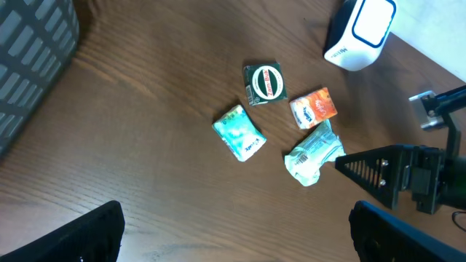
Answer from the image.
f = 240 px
### How much do the fingers need to go left or right to get in line with the orange packet near (313,108)? Measure in cm. No need to be exact. Leave out the unit. Positive means right.
14

### does the gripper's pointing line pass within 5 cm of the teal packet near (237,131)
Yes or no?
No.

